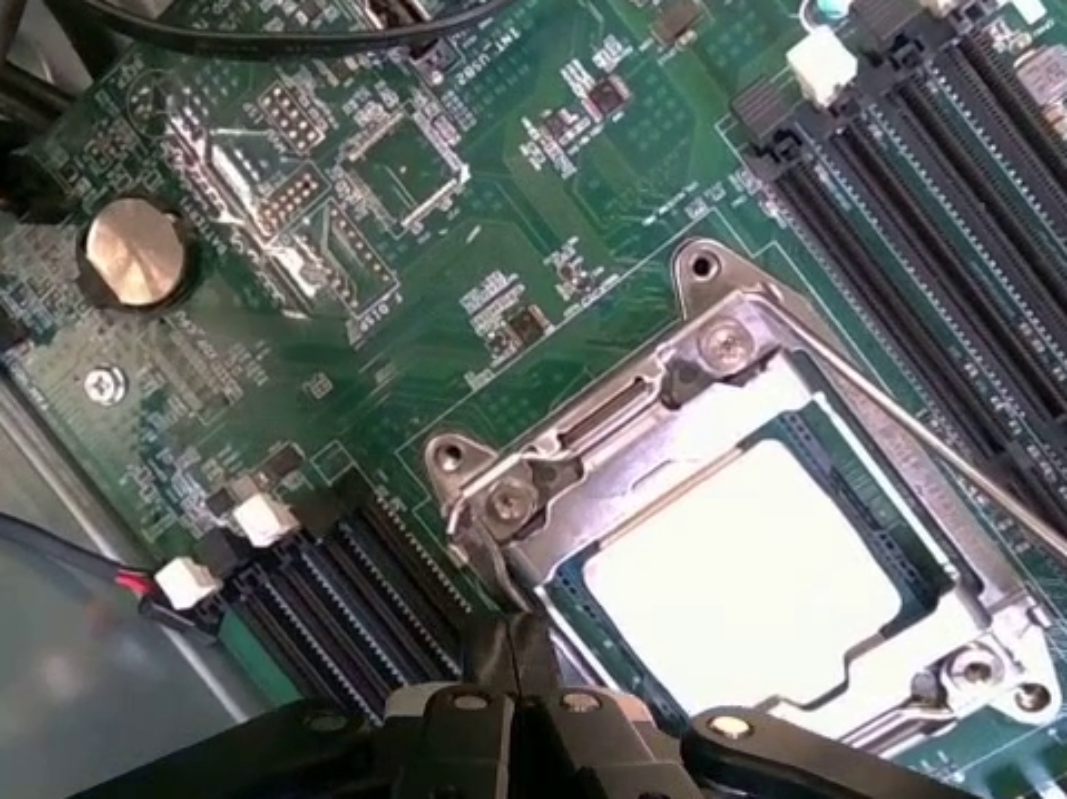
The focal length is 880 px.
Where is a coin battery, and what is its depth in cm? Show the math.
Pixel: (136, 257)
Opposite edges: (105, 206), (170, 293)
Span in pixels = sqrt((170 - 105)^2 + (293 - 206)^2) = 109 px
Real span: about 2.0 cm
Depth = focal length * real span / span in pixels = 880 * 2.0 / 109 = 16.1 cm
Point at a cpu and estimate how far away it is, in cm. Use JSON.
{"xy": [754, 573], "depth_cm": 14.9}
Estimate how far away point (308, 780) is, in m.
0.094
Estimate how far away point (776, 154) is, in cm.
13.1
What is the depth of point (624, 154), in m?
0.148
